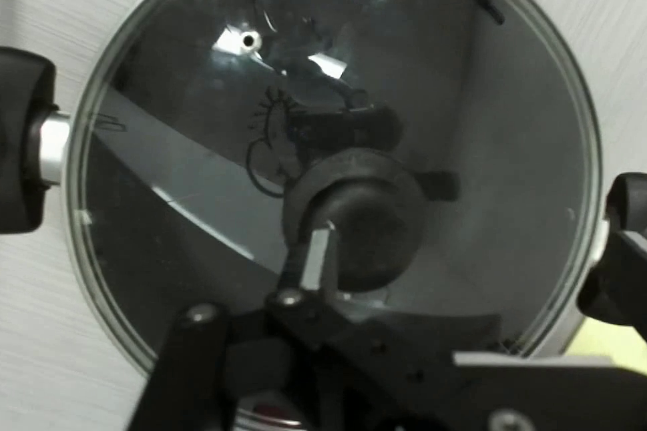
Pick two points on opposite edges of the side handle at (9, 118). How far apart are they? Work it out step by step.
Physical size ≈ 8.4 cm
Opposite edges: (9, 47), (9, 233)
Apparent size = 233 − 47 = 186 px
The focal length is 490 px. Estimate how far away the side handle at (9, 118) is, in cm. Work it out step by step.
Distance = focal length × physical size ÷ apparent size = 490 × 8.4 ÷ 186 = 22.1 cm
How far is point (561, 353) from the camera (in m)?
0.39
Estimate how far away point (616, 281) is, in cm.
15.3
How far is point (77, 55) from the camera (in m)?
0.30
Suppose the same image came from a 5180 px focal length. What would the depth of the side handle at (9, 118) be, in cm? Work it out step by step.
Distance = focal length × physical size ÷ apparent size = 5180 × 8.4 ÷ 186 = 233.9 cm
